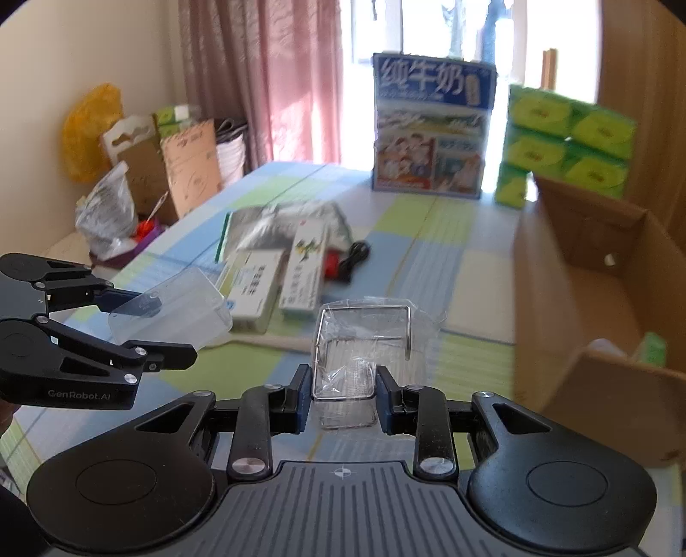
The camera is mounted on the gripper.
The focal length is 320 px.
[request] What depth would a depth sensor at the camera report for pixel (x=349, y=378)? Roughly is fine.
[reply] 0.14 m
[request] please estimate depth for pixel (x=75, y=231)
Roughly is fine.
[reply] 1.23 m
[request] Is the gap between the camera and pixel (x=242, y=160) smaller than 3 m? True or false?
[reply] True
[request] What is the distance between the camera and pixel (x=207, y=322)? Roughly is fine.
[reply] 0.20 m
[request] How far is it from pixel (x=242, y=160) over to pixel (x=502, y=381)? Roughly is fine.
[reply] 1.64 m
[request] Report the depth difference of pixel (x=562, y=256) with respect to pixel (x=502, y=381). Roughly is fine.
[reply] 0.13 m
